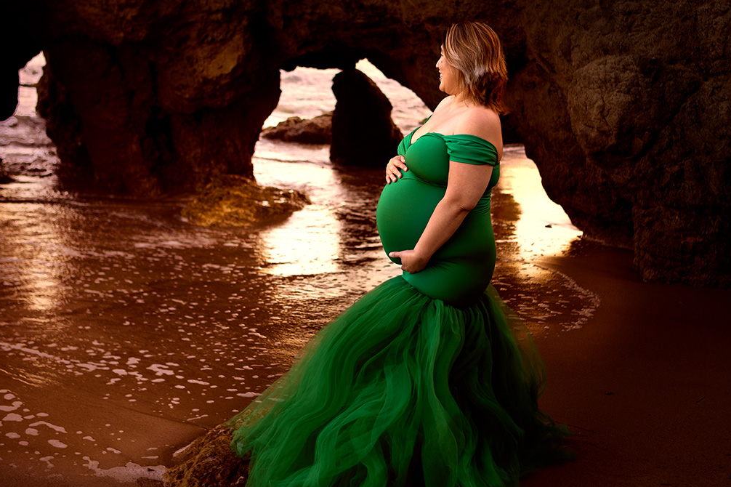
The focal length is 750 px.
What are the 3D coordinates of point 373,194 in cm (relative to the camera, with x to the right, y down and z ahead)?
(11, -68, 1038)

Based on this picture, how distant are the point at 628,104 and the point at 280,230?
150 inches

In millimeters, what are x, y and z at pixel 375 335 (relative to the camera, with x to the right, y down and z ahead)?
(34, 328, 2691)

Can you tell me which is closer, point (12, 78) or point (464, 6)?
point (464, 6)

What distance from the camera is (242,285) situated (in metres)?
5.85

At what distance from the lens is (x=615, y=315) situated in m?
5.16

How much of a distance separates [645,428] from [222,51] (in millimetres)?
6398

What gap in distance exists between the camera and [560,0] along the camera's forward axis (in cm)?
600

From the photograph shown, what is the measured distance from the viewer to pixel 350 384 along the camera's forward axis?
2.69 meters

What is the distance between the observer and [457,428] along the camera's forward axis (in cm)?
259

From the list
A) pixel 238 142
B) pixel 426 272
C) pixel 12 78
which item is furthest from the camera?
pixel 12 78

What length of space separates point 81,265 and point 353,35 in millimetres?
4017

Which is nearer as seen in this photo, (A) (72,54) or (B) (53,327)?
(B) (53,327)

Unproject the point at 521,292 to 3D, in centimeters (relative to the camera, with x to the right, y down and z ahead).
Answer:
(118, 37, 577)

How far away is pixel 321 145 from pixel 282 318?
11704 millimetres

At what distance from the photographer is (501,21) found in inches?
264

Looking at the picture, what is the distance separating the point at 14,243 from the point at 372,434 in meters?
5.56

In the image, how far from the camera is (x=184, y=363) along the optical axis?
13.9ft

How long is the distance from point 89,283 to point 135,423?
8.28 ft

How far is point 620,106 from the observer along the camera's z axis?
18.0 feet

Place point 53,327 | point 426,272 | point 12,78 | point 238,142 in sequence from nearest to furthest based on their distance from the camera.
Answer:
point 426,272
point 53,327
point 238,142
point 12,78

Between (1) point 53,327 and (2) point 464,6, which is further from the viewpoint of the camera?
(2) point 464,6

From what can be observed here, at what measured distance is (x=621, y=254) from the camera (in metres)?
6.96
